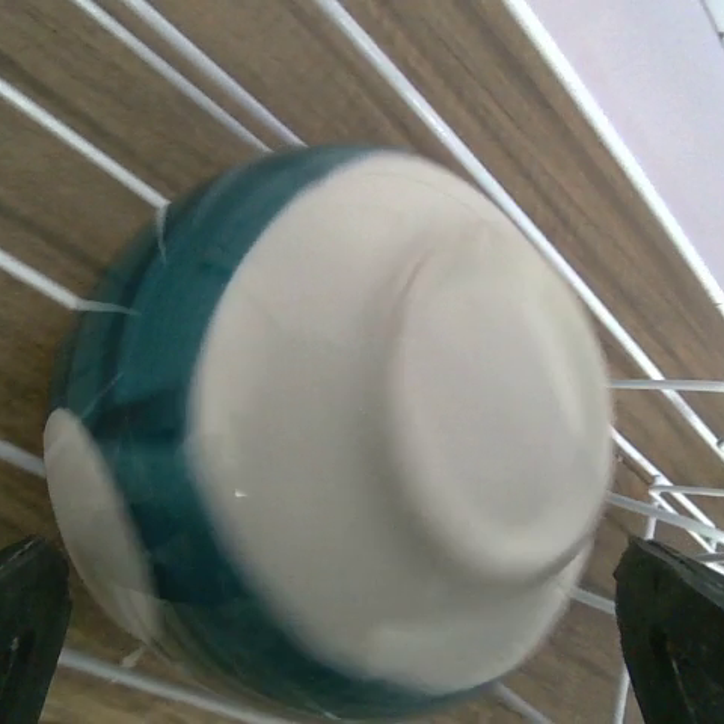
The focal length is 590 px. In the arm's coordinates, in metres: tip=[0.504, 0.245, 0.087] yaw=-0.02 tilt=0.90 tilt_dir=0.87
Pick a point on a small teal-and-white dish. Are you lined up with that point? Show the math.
Small teal-and-white dish: at (326, 456)
Going straight down, the gripper lands at: (341, 574)
Gap right in the image ~ -0.017 m
Gap up in the image ~ 0.018 m
Image right, in the arm's axes = (cos(yaw), sin(yaw)) = (cos(-0.02), sin(-0.02)) = (1.000, -0.020)
Image up, in the arm's axes = (-sin(yaw), cos(yaw)) = (0.020, 1.000)
Move = gap right * image right + gap up * image up = -0.017 * (1.000, -0.020) + 0.018 * (0.020, 1.000) = (-0.017, 0.018) m
Target = tip + move = (0.504, 0.245) + (-0.017, 0.018) = (0.487, 0.263) m
Distance to move = sqrt((-0.017)**2 + 0.018**2) = 0.025 m
Lined up (within 0.02 m)? 0.025 >= 0.02, so no
